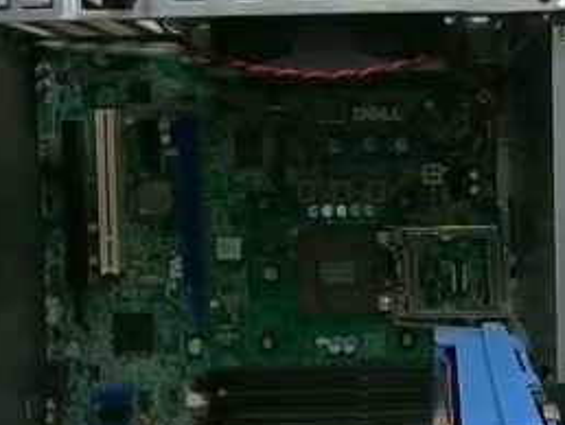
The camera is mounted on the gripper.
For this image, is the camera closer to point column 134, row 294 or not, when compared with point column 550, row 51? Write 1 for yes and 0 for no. 0
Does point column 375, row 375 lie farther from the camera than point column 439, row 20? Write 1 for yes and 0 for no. 1
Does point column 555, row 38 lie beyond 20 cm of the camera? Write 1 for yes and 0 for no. 1
